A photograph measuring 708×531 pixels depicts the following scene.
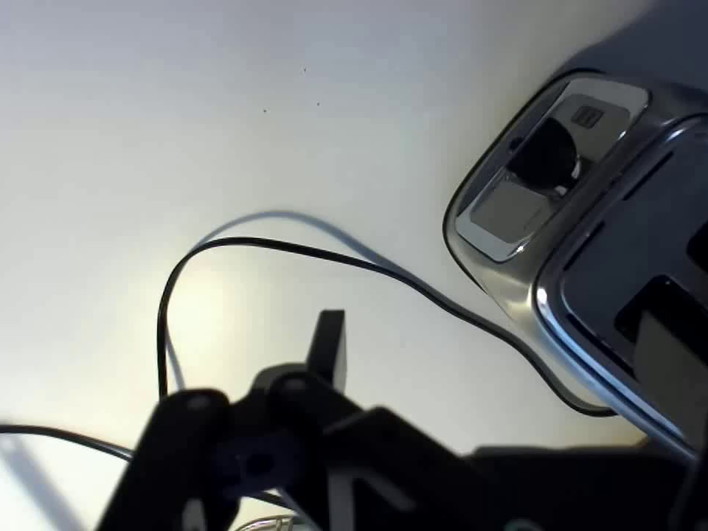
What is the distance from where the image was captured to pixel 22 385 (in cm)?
49.6

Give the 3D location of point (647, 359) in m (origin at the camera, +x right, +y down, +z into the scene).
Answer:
(0.084, 0.027, 0.150)

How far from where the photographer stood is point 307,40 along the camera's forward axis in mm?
404

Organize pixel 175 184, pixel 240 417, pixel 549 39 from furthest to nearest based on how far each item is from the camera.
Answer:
pixel 175 184
pixel 549 39
pixel 240 417

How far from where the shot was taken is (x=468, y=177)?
1.395ft

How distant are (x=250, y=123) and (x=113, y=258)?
0.521 feet

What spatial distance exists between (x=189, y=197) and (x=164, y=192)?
0.020 m

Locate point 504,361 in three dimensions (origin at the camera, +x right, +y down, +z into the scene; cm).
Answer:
(13.4, 8.5, 47.3)

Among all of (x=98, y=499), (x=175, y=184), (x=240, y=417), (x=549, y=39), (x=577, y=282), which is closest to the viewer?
(x=240, y=417)

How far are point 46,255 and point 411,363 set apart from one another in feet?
1.033

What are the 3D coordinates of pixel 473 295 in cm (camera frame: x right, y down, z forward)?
(10.3, 2.6, 45.6)

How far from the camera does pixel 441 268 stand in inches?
17.71

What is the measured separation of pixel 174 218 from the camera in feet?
1.460

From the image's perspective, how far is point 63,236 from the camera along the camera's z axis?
1.486ft

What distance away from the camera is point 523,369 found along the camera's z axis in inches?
18.68

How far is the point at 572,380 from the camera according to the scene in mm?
478

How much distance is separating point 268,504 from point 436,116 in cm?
39.0

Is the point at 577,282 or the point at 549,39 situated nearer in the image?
the point at 577,282

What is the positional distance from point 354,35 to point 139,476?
0.373m

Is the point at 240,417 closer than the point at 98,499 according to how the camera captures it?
Yes

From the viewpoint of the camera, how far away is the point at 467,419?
0.492 meters

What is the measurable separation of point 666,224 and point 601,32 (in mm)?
211

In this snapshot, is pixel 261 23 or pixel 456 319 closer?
pixel 261 23
